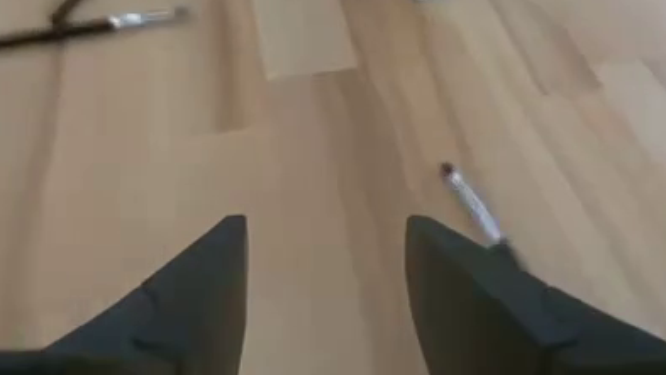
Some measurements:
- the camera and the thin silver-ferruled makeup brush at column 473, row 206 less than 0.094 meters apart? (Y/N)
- N.
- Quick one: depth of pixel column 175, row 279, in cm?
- 7.5 centimeters.
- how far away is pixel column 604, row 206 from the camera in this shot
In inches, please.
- 8.1 inches.
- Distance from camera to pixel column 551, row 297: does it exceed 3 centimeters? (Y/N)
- Y.
